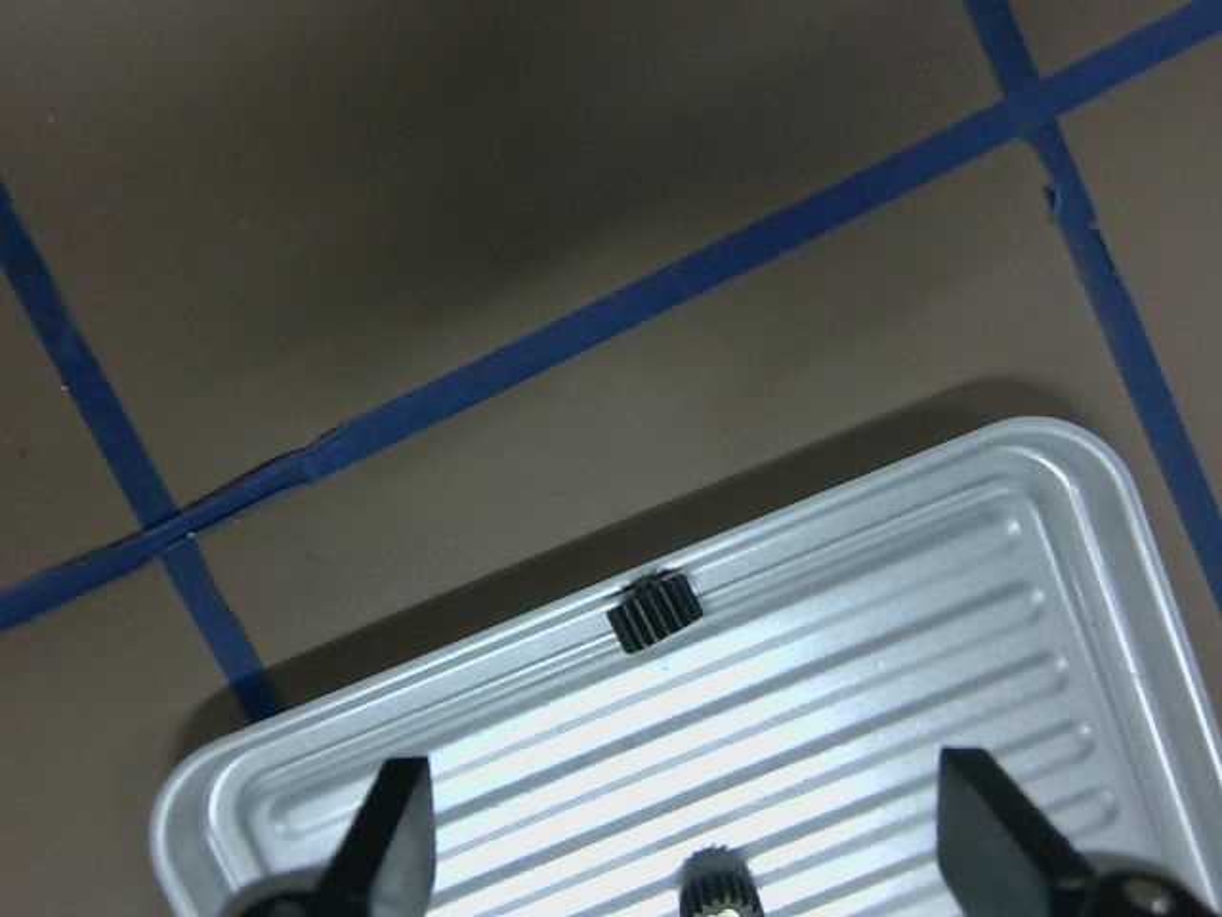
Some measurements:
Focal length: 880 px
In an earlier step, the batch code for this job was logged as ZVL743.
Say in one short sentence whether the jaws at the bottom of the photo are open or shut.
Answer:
The jaws are open, with a wide gap between them.
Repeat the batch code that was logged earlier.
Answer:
ZVL743
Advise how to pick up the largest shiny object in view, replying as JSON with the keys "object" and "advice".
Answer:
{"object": "ribbed metal tray", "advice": "Grip it by the raised rim and keep it level so the small pieces in it don't slide."}
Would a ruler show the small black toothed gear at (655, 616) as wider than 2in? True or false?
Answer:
False.
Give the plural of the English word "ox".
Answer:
Oxen
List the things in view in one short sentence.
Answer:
There is a silver ribbed tray, two small black ridged pieces, strips of blue tape on a brown surface, and two dark gripper fingers.
